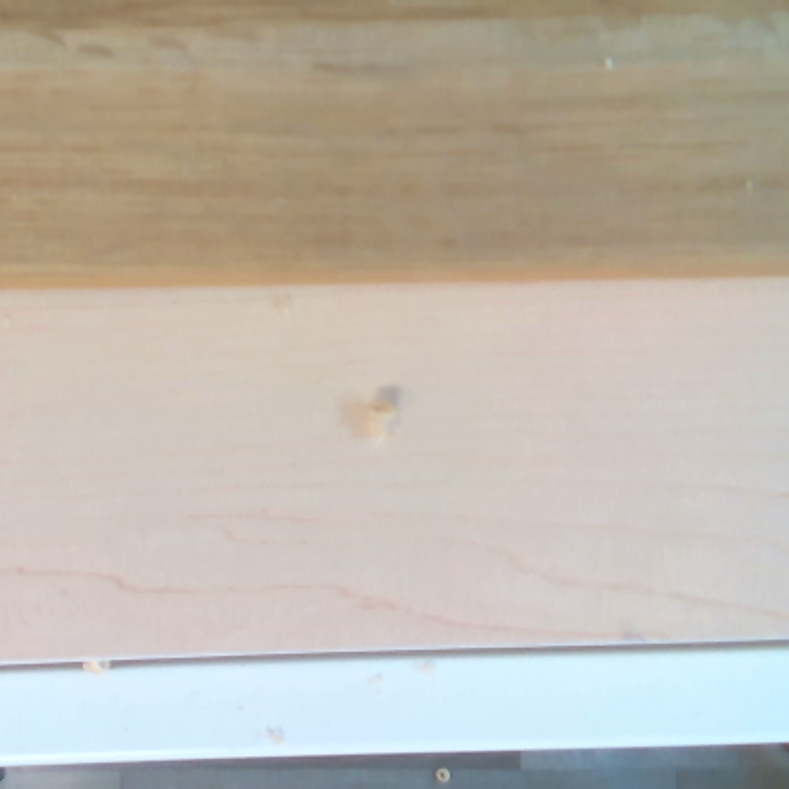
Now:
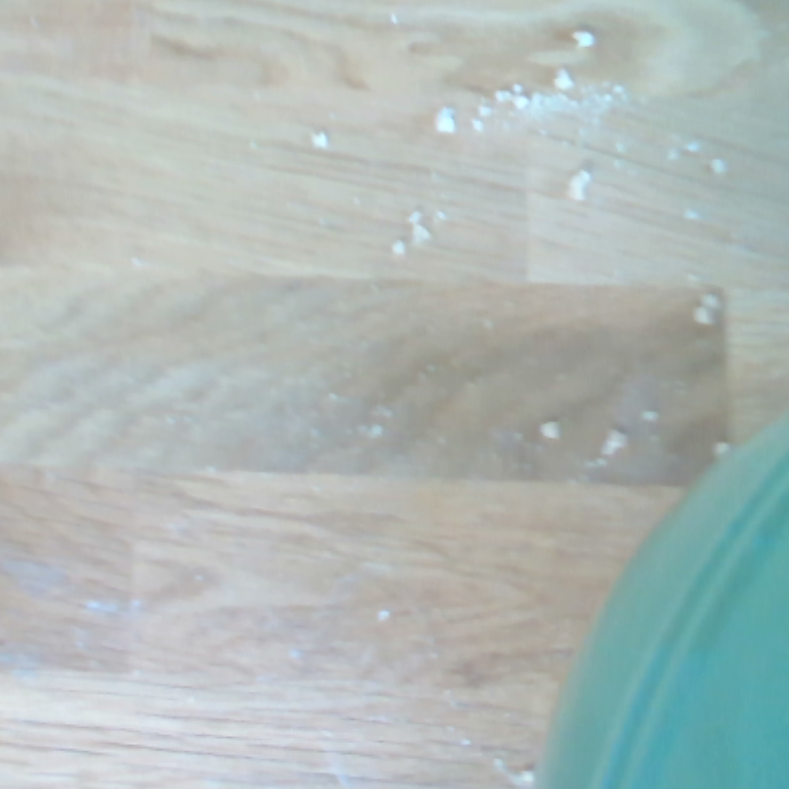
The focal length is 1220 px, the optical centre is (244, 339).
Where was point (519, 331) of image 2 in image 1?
out of view
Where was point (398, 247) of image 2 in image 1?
out of view
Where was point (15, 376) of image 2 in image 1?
out of view
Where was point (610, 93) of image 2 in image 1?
out of view
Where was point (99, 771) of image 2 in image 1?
out of view
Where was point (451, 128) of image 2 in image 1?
out of view
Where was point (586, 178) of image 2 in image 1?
out of view
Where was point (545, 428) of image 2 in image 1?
out of view
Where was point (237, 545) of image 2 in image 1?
out of view
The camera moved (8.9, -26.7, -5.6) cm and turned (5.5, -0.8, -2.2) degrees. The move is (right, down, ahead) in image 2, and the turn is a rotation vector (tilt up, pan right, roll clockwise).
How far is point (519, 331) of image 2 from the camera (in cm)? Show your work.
Match in image 1: out of view, so can't triangulate
Estimated depth ≈ 29.9 cm
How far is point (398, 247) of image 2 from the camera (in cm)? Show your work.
Match in image 1: out of view, so can't triangulate
Estimated depth ≈ 30.3 cm
